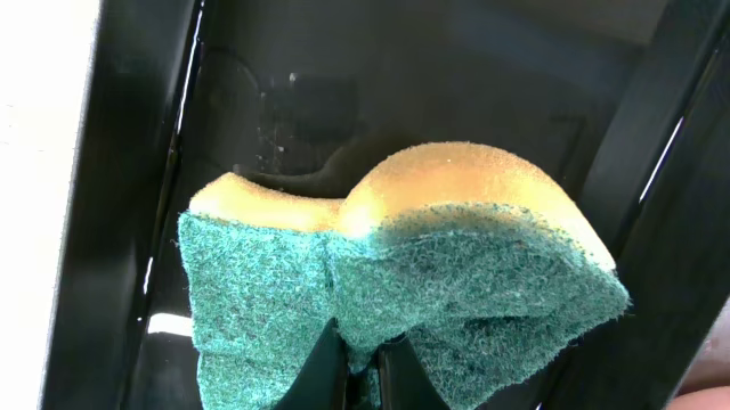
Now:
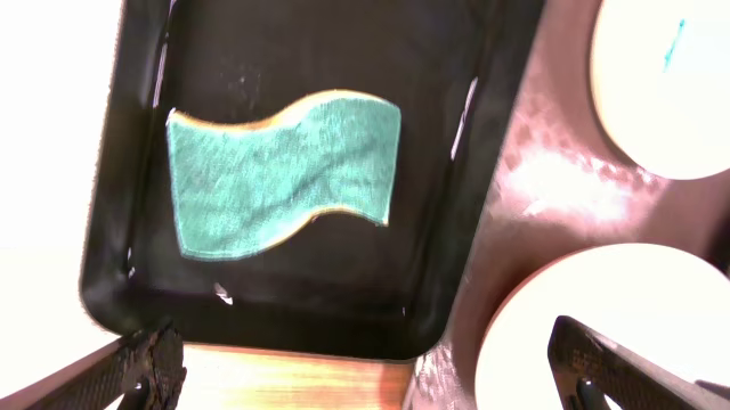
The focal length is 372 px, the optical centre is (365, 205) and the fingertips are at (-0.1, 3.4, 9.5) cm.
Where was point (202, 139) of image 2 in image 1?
[239, 247]
